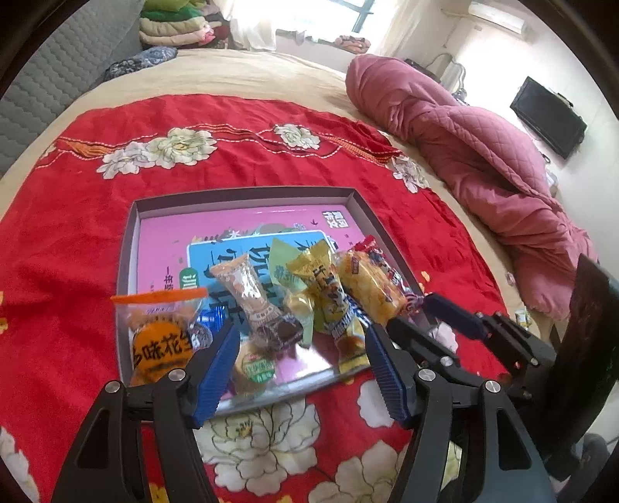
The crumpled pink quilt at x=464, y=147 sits 0.525 m from the camera.
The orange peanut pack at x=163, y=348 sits 0.123 m from the camera.
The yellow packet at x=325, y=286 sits 0.196 m from the camera.
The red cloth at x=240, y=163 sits 0.328 m from the camera.
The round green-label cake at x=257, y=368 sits 0.164 m from the camera.
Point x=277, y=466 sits 0.143 m from the camera.
